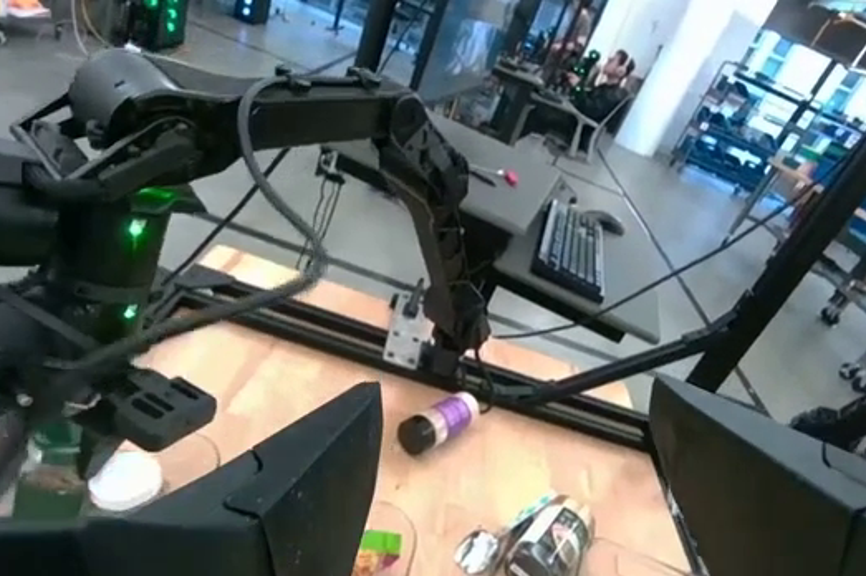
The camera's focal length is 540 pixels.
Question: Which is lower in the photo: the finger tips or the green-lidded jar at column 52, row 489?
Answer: The green-lidded jar at column 52, row 489.

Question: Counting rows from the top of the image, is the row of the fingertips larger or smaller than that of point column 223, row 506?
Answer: Smaller.

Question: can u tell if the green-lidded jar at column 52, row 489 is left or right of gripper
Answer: Left.

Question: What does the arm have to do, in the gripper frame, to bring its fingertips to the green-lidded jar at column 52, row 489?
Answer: Left by 29.4 cm, down by 19.0 cm, forward by 20.2 cm.

